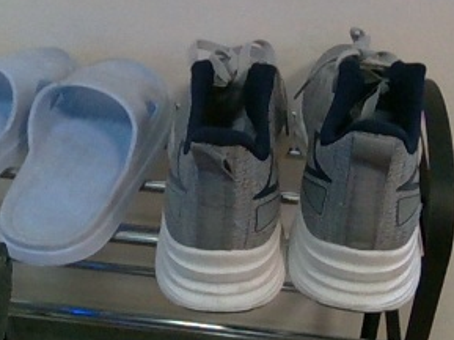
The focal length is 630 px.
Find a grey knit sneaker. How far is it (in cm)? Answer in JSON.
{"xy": [354, 258], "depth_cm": 36.8}
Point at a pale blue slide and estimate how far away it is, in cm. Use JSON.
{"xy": [99, 125], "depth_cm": 49.1}
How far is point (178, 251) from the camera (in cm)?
39.1
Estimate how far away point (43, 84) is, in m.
0.519
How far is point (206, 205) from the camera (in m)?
0.378
